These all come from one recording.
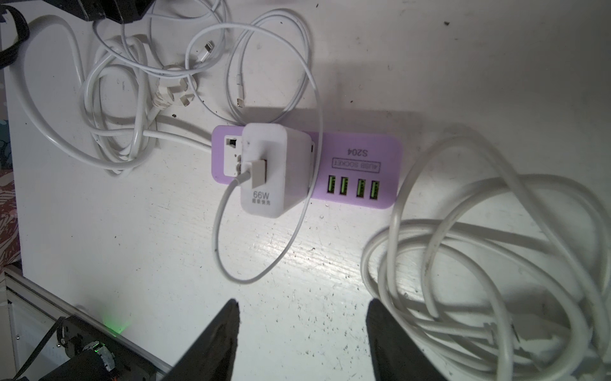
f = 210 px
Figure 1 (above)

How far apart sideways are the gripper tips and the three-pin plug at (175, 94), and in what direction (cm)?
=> The horizontal offset in the image from the tool tip to the three-pin plug at (175, 94) is 13.4 centimeters left.
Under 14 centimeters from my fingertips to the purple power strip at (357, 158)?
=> yes
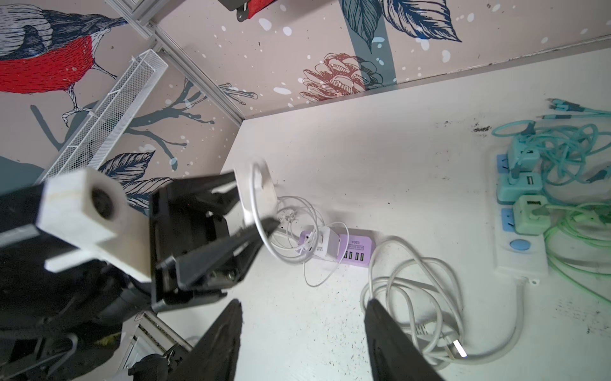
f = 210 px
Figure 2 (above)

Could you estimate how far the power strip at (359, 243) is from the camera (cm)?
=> The power strip at (359, 243) sits 40.7 centimeters from the camera.
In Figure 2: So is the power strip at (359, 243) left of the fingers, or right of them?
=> The power strip at (359, 243) lies to the gripper's right.
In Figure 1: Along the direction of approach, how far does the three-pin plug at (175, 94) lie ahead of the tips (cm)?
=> Counting only the direction the gripper points, the three-pin plug at (175, 94) is ahead of the jaw tips by 18.4 centimeters.
